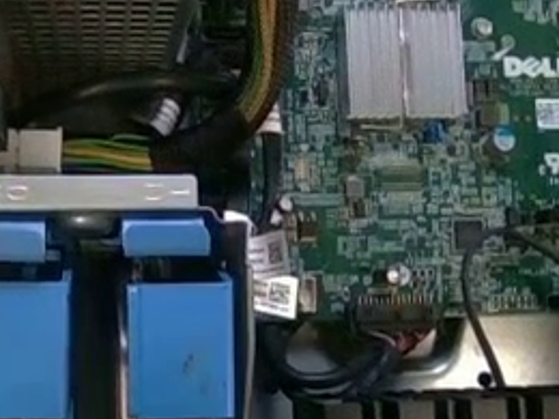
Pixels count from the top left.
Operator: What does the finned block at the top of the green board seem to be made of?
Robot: It seems to be made of silvery metal.
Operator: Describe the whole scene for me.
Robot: This is a close view of the inside of a Dell computer or server. A green circuit board with a finned silver heatsink fills much of the right side, while two blue plastic pieces sit under a metal strip at the lower left. Bundles of black, yellow and green cables run between them.
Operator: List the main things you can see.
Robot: Green circuit board, silver heatsink, cables, white connector, blue plastic pieces, white labels, metal strip
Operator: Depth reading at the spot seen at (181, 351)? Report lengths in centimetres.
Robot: About 16 centimetres.
